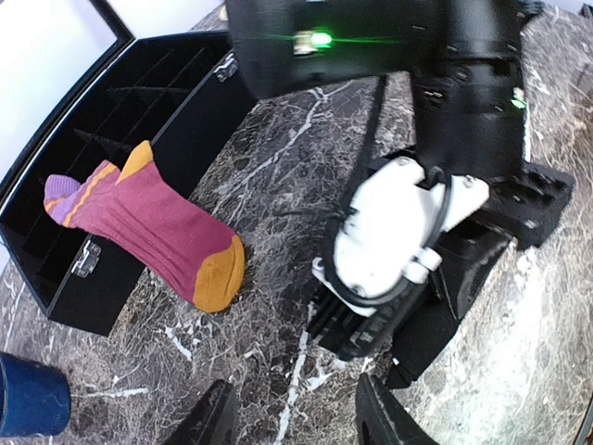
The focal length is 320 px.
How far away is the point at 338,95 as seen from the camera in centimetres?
32.4

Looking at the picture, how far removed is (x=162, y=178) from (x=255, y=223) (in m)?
0.096

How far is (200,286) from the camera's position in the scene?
0.251 m

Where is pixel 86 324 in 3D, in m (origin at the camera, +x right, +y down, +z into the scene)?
(-0.185, 0.092, 0.241)

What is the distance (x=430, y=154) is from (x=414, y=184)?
0.63 inches

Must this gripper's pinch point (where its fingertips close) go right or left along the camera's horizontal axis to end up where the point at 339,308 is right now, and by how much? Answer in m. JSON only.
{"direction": "right", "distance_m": 0.018}

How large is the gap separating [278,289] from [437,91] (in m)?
0.182

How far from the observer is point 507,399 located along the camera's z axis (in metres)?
0.159

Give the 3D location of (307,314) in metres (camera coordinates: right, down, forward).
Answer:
(0.014, 0.067, 0.229)

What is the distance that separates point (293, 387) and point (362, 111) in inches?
10.23

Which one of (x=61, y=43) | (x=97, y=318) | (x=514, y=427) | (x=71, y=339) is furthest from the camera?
(x=61, y=43)

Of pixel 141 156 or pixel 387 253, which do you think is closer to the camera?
pixel 387 253

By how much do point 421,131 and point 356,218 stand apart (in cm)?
5.0

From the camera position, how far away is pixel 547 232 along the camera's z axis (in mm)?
102

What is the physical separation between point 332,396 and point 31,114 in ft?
1.711

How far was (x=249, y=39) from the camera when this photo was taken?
0.272 feet

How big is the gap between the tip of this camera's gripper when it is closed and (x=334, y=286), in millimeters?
42

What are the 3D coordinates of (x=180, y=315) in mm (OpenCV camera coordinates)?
(-94, 79, 256)

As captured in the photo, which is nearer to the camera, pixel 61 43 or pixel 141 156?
pixel 141 156

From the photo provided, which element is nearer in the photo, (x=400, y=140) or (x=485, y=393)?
(x=485, y=393)

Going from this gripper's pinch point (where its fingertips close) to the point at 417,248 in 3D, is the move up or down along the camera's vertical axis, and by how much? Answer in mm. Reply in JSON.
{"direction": "up", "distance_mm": 45}

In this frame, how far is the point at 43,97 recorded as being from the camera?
35.2cm

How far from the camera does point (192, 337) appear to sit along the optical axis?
0.801 ft

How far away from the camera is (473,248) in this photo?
12.4 centimetres

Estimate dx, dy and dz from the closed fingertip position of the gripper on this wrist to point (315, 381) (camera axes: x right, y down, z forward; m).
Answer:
(0.016, 0.057, 0.112)

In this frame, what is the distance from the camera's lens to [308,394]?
0.202 metres

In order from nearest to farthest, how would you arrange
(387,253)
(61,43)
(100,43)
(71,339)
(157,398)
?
(387,253) < (157,398) < (71,339) < (61,43) < (100,43)
